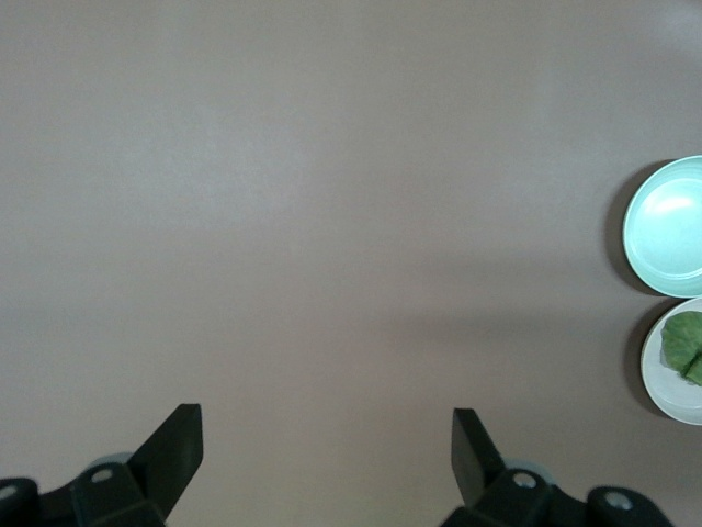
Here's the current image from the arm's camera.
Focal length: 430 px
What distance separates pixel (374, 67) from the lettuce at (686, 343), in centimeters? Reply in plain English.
Around 59.6cm.

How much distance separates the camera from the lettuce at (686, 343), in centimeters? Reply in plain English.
61.3cm.

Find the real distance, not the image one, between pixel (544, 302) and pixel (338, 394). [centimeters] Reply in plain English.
roughly 33.6cm

